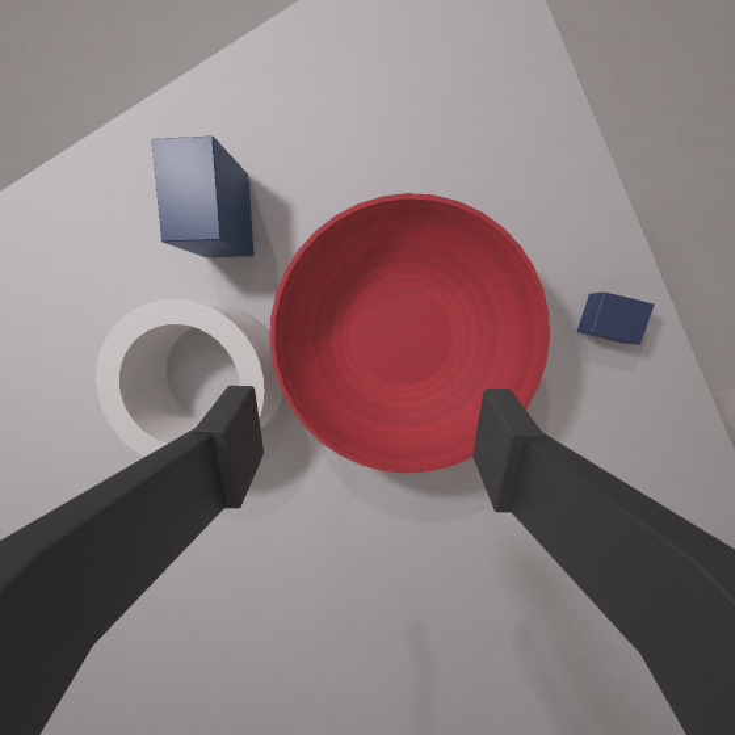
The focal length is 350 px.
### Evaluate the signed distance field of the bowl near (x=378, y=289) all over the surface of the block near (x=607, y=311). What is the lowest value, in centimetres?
5

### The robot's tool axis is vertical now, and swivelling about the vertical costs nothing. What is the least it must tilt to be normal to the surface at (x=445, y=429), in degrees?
51

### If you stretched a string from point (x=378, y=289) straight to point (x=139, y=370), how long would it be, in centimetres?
17

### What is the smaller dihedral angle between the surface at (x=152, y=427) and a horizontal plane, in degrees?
89

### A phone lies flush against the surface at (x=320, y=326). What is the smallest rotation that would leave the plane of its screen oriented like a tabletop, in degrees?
40

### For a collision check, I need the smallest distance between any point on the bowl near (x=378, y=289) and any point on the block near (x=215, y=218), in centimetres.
4

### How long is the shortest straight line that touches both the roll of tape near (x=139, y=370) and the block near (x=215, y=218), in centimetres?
3

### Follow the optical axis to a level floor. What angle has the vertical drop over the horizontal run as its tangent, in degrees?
82

